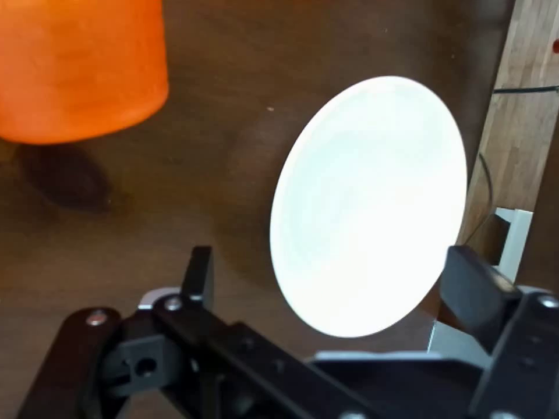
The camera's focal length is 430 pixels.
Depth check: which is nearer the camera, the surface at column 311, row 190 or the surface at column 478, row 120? The surface at column 311, row 190
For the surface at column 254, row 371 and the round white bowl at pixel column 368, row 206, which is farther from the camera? The round white bowl at pixel column 368, row 206
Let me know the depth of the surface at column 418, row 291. About 30.2 cm
